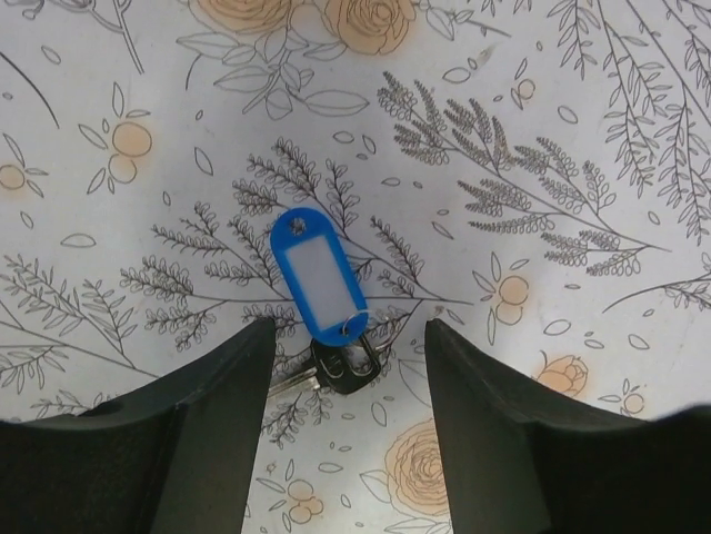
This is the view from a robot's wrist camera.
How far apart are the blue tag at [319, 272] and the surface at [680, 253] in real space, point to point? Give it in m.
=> Roughly 0.127 metres.
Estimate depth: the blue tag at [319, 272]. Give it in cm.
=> 14.6 centimetres, roughly.
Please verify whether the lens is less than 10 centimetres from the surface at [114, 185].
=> no
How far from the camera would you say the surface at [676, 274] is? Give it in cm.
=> Maybe 15.1 centimetres.
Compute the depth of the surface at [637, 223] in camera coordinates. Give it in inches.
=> The camera is 5.8 inches from the surface at [637, 223].
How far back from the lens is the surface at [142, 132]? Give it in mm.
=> Looks like 140 millimetres.
